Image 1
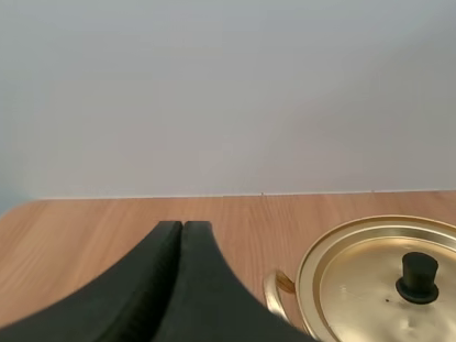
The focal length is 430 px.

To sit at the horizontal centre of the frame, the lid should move left.
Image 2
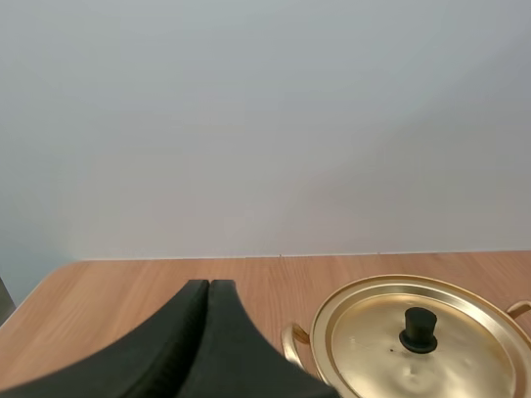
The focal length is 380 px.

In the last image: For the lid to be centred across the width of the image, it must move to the left.
